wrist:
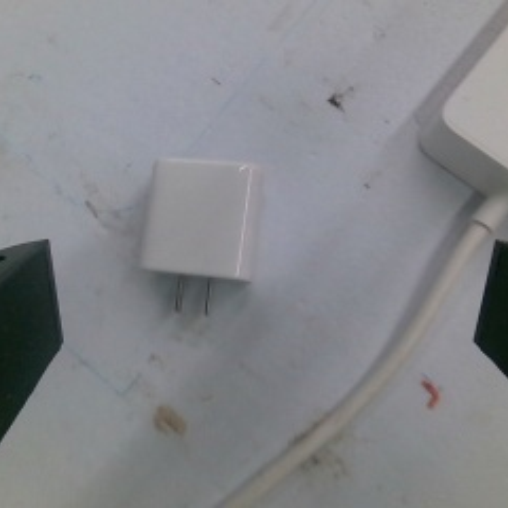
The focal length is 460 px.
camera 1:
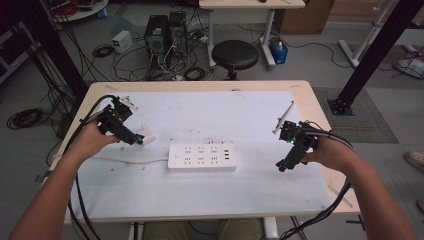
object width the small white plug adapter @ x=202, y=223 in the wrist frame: 2 inches.
